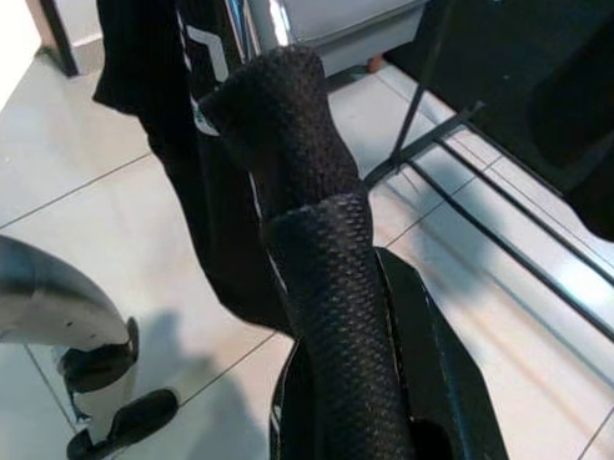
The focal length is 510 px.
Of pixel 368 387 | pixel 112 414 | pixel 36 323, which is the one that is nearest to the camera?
pixel 368 387

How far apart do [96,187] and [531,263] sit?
954mm

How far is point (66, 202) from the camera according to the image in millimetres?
1066

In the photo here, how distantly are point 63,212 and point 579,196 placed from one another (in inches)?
37.58

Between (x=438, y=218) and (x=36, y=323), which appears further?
(x=438, y=218)

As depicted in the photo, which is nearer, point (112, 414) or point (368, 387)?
point (368, 387)

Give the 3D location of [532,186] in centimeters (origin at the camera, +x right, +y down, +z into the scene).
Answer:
(54.7, -10.7, 119.8)

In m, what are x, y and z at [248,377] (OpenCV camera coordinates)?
(-0.104, 0.262, 0.923)

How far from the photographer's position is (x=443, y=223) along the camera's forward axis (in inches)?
44.50

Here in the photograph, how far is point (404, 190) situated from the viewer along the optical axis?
3.870 ft

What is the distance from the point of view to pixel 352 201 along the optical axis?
0.226ft

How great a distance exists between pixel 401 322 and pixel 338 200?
0.067 ft

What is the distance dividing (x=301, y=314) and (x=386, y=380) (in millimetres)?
14

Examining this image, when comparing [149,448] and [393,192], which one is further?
[393,192]

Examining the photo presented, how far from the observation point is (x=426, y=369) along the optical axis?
7.0 centimetres

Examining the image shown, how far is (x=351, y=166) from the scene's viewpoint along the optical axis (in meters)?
0.076

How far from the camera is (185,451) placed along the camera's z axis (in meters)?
0.850

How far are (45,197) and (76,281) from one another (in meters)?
0.642

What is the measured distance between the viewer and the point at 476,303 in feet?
3.364

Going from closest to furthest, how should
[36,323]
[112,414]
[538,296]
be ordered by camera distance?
[36,323] < [112,414] < [538,296]

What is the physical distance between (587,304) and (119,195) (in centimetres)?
101.5

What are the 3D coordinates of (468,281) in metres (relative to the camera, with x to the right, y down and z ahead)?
(0.339, 0.106, 1.054)

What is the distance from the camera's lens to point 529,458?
2.861 feet
